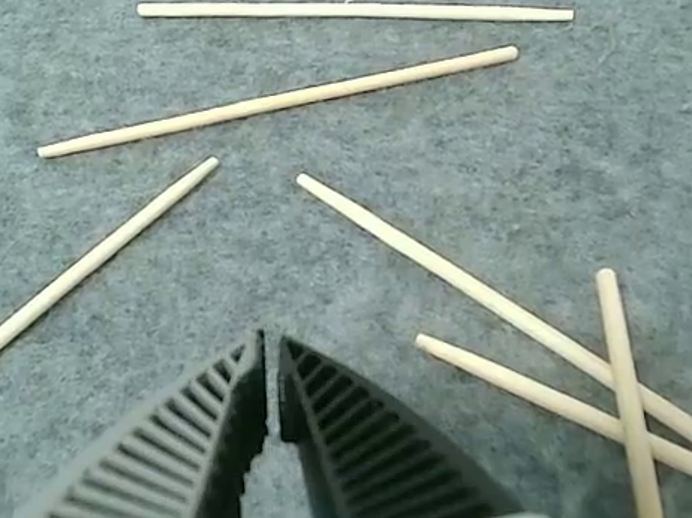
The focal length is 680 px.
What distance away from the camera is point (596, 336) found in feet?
0.568

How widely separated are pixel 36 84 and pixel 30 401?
10.0 cm

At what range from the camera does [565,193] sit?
0.624 feet

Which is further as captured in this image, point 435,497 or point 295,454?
point 295,454

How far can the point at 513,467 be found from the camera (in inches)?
6.30

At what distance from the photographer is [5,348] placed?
0.169 meters

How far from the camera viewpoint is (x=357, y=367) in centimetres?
16.8

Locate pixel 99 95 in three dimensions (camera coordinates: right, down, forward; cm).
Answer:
(-7.6, -5.0, 20.4)

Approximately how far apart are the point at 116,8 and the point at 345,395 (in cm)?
17.2

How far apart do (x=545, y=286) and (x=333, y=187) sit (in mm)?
62

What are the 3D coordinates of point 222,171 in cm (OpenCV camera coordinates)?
(-3.5, -2.5, 19.0)

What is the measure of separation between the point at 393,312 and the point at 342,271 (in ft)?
0.056

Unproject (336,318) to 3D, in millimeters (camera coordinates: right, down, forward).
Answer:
(-3, 15, 174)

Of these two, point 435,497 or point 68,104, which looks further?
point 68,104

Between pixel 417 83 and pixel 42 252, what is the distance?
0.387 feet

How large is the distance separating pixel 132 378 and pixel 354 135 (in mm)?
90

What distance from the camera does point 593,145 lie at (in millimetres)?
197

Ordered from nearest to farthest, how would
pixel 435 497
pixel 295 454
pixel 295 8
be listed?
1. pixel 435 497
2. pixel 295 454
3. pixel 295 8

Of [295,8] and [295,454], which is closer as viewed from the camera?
[295,454]

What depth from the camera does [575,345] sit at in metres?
0.170

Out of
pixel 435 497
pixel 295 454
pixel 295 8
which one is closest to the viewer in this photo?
pixel 435 497

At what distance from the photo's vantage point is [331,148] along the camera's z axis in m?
0.194

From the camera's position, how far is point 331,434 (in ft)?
0.327
